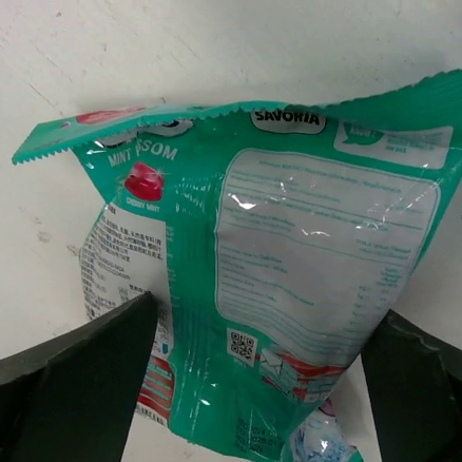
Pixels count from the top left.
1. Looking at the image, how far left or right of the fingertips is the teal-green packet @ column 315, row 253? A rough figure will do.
2 centimetres to the right, more or less.
